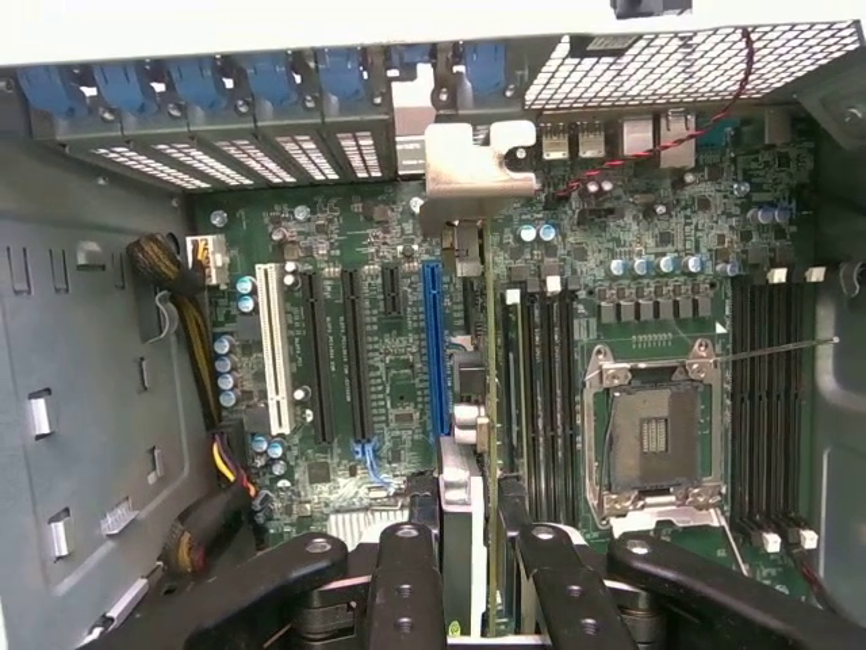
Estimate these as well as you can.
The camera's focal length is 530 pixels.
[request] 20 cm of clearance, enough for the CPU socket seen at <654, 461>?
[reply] yep
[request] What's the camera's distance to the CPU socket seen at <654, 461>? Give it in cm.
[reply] 28.9
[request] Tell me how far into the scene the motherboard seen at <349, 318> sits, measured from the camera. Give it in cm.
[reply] 26.8
